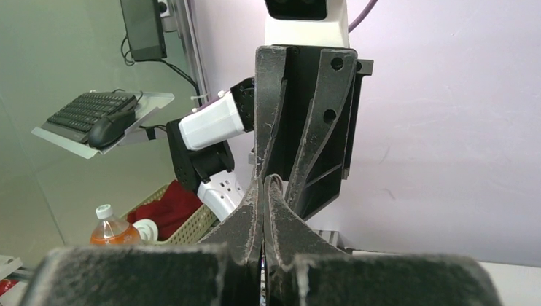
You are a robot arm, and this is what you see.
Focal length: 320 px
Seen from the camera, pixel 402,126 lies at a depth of 65.8 centimetres.
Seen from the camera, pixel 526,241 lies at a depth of 66.5 centimetres.
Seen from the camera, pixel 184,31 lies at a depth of 68.4 centimetres.
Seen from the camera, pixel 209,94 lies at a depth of 75.2 centimetres.
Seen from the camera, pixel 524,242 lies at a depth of 66.7 centimetres.
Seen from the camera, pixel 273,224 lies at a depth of 9.2 centimetres.
